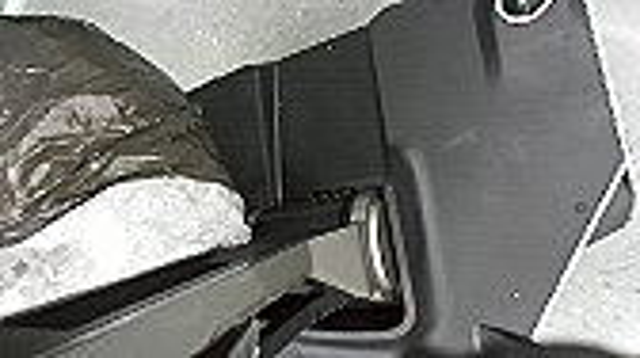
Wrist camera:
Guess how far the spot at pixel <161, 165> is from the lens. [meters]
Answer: about 0.285 meters
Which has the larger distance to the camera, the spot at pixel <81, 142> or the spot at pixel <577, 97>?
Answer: the spot at pixel <577, 97>
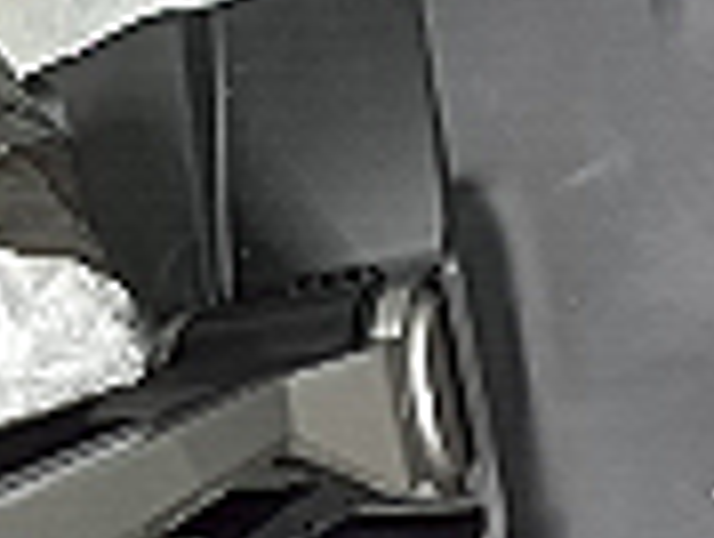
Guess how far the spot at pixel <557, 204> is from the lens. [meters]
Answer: about 0.422 meters
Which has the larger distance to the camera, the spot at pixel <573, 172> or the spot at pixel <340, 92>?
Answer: the spot at pixel <340, 92>
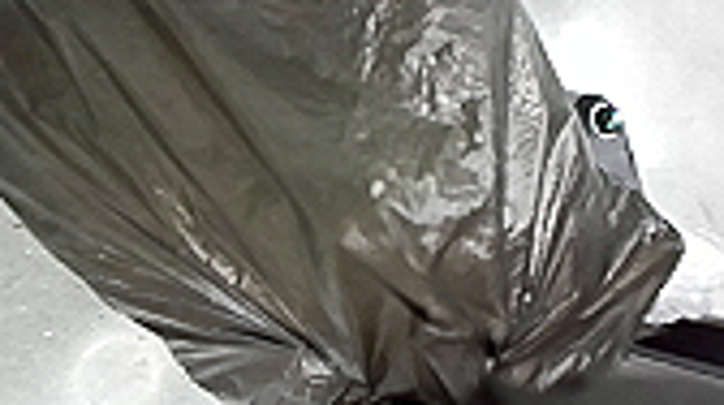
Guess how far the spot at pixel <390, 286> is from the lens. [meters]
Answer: about 0.134 meters
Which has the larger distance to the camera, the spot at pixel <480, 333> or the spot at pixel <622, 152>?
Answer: the spot at pixel <622, 152>
